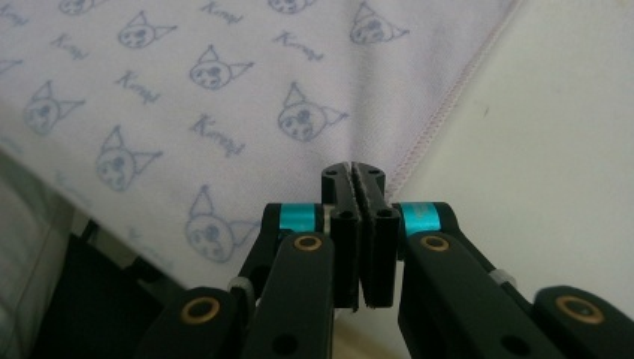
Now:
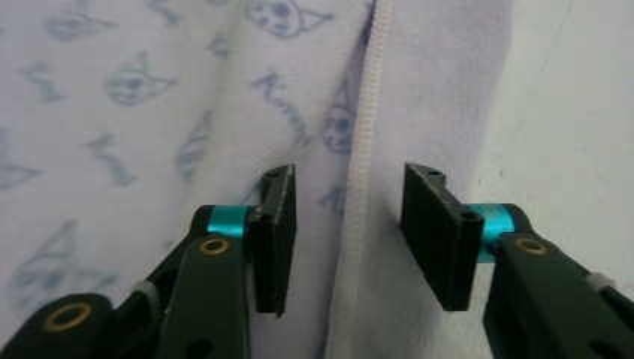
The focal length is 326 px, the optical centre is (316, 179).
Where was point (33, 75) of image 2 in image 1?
out of view
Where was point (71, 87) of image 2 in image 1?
out of view
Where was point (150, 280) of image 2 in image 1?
on the gripper
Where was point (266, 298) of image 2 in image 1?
on the gripper
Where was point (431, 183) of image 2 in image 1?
on the gripper
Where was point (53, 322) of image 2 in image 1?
on the gripper
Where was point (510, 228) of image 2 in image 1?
on the gripper
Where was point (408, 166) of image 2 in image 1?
on the gripper
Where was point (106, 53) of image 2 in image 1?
out of view
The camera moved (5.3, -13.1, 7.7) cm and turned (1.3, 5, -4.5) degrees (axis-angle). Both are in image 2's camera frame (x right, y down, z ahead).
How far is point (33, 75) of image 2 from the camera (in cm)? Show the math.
Match in image 1: out of view, so can't triangulate
Depth by eye ≈ 14.0 cm
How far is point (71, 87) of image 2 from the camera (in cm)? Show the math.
Match in image 1: out of view, so can't triangulate
Depth by eye ≈ 13.8 cm
